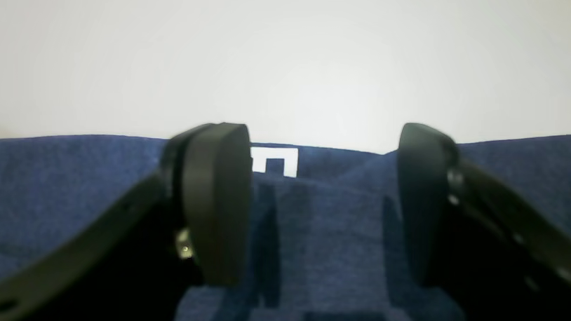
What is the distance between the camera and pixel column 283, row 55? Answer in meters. 0.206
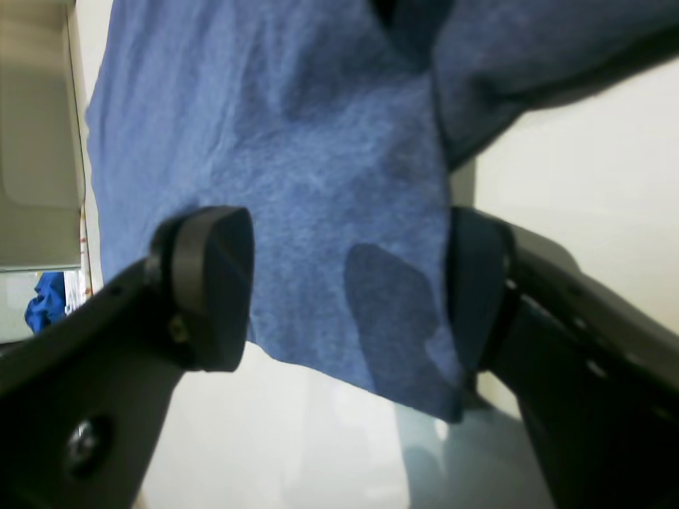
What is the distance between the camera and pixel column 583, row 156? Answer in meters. 0.098
